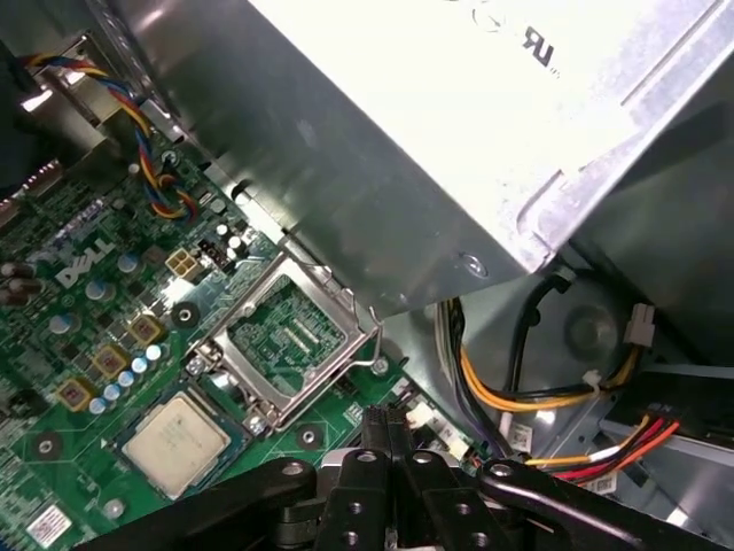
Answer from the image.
The true width of the chip near x=110, y=361 is 1.2 cm.
Along the camera's viewing axis, the green motherboard is 18.6 cm out.
